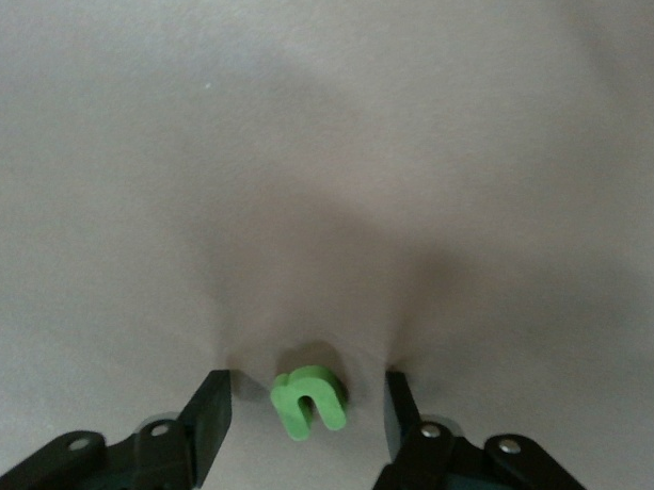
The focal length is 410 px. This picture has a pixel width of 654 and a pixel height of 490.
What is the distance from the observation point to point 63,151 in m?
0.140

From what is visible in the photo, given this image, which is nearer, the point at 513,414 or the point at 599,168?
the point at 599,168

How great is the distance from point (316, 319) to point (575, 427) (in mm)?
103

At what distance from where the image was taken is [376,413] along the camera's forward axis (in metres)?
0.154

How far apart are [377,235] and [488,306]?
45 mm

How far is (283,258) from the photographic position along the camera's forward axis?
0.142 metres

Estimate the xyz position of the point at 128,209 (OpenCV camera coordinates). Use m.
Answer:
(-0.068, -0.012, 0.142)

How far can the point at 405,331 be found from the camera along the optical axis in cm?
14.5

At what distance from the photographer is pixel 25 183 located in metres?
0.143

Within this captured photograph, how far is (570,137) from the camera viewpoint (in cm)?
12.6

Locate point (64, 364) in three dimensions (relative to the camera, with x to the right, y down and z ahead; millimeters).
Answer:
(-101, 46, 159)

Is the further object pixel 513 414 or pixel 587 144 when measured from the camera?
pixel 513 414

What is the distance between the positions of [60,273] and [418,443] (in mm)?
135

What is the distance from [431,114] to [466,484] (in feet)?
0.341

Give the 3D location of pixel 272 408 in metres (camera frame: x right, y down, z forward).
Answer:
(-0.021, 0.062, 0.157)

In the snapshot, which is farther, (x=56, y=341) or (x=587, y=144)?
(x=56, y=341)

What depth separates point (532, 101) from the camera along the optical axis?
0.125 metres

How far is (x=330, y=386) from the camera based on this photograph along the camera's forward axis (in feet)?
0.469

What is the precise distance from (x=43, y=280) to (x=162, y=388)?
59 mm

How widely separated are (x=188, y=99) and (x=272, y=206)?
43 millimetres

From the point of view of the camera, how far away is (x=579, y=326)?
0.458 ft
